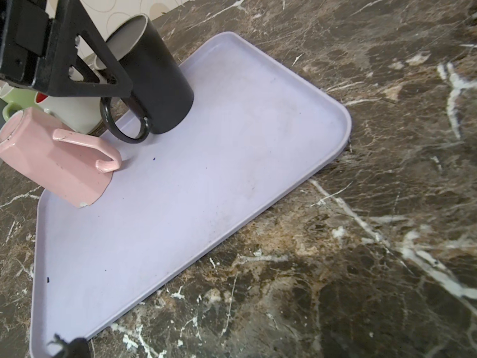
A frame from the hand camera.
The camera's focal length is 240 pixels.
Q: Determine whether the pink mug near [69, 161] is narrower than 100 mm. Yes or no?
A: Yes.
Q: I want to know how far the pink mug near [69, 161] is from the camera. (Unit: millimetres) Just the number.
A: 291
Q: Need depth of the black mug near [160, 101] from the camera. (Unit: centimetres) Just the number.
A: 29.0
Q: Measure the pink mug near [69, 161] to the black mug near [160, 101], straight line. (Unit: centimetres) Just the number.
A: 12.9
